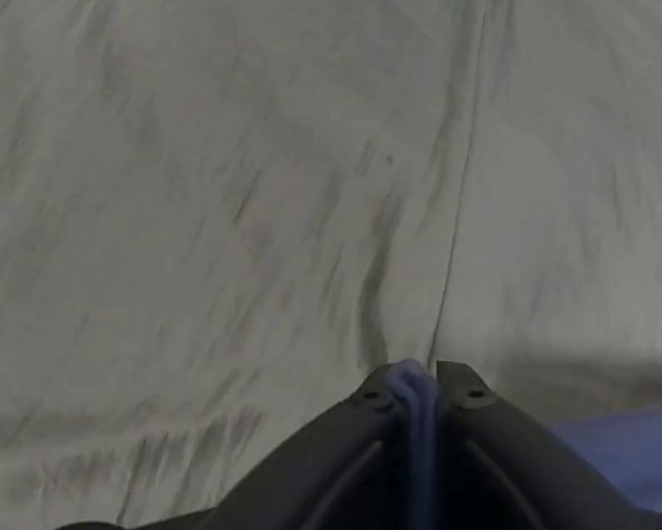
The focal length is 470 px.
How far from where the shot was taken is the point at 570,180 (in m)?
0.213

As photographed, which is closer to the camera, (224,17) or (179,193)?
(179,193)

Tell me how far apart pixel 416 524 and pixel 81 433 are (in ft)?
0.471

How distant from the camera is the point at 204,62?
223 millimetres

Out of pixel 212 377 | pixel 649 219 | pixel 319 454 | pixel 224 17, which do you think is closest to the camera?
pixel 319 454

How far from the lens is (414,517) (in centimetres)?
9.6

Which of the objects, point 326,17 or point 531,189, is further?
point 326,17

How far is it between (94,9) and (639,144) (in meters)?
0.329

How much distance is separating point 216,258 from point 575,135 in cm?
18.9

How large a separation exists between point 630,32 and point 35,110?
1.217ft

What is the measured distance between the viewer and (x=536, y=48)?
23.6 cm

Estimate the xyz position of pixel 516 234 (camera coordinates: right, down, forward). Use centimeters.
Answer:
(8.4, -1.3, 20.4)

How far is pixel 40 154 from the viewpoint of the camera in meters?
0.207

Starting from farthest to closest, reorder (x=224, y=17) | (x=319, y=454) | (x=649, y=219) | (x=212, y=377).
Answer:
(x=224, y=17), (x=649, y=219), (x=212, y=377), (x=319, y=454)

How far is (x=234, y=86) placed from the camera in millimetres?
220

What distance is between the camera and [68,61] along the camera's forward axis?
0.222m

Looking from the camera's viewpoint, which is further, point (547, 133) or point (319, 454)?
point (547, 133)

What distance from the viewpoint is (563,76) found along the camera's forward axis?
9.11 inches

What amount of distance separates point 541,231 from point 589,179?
4.4cm

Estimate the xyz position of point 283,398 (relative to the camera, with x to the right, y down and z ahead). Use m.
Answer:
(-0.020, 0.052, 0.183)

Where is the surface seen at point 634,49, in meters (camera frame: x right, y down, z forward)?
(0.197, -0.137, 0.242)

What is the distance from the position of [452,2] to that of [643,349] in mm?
220

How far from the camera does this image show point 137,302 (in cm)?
19.0
